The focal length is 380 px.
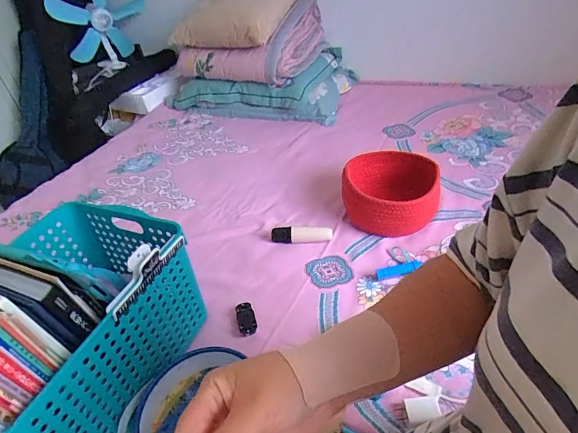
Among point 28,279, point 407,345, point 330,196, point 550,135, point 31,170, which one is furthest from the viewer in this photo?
point 31,170

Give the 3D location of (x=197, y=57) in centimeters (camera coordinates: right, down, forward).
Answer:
(-32.4, -56.2, 134.3)

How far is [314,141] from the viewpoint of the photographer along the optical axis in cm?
117.5

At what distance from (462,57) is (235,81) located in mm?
971

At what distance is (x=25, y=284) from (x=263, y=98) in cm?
98.5

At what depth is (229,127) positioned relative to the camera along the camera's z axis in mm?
1310

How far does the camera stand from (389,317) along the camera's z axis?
0.359 meters

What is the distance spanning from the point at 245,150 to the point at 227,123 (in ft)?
0.641

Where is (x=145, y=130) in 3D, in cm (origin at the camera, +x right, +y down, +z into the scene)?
(-49.9, -29.7, 131.3)

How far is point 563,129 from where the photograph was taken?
255 millimetres

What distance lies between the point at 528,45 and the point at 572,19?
0.233 metres

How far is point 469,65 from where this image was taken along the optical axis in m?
1.603

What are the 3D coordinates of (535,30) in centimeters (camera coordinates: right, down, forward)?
(105.1, -79.4, 161.6)

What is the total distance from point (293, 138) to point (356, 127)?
0.200 metres

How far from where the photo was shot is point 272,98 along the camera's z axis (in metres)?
1.281

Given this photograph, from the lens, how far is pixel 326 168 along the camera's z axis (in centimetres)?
106.5

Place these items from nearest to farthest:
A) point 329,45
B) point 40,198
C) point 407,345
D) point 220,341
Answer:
point 407,345
point 220,341
point 40,198
point 329,45

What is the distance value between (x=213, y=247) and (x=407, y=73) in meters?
1.174

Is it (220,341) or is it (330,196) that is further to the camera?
(330,196)

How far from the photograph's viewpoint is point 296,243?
83.3cm

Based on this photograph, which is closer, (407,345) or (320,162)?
(407,345)

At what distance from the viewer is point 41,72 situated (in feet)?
4.816

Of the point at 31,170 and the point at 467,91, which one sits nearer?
the point at 467,91
